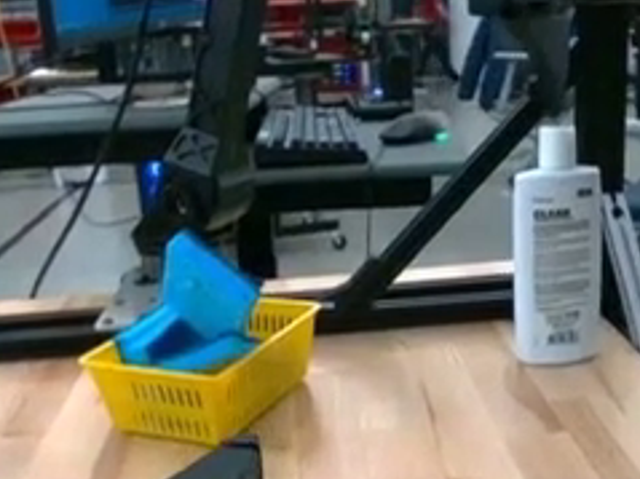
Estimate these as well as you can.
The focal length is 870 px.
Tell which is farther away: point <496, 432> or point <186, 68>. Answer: point <186, 68>
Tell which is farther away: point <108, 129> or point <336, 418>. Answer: point <108, 129>
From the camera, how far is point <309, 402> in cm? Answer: 63.8 cm
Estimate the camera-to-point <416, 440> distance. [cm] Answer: 56.7 cm
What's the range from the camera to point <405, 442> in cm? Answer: 56.4 cm
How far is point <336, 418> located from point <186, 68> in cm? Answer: 100.0 cm
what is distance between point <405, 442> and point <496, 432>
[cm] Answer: 6.3 cm
